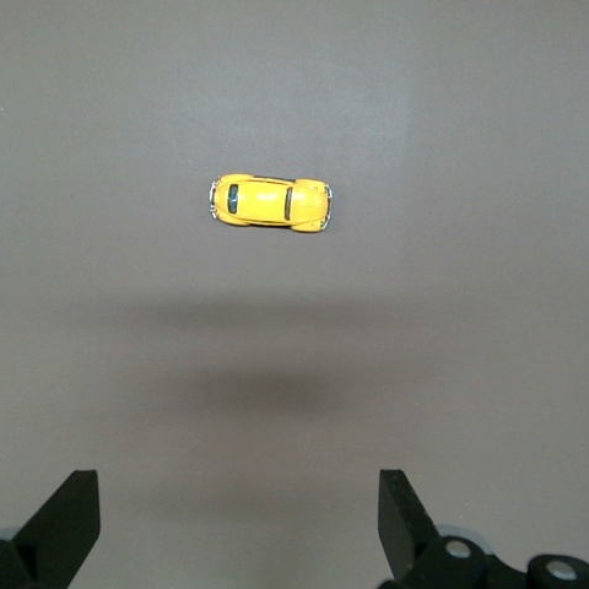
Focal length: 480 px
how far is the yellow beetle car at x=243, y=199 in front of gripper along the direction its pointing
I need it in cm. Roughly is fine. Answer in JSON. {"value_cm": 27}
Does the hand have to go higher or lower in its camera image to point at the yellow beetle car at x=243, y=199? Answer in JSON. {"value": "up"}
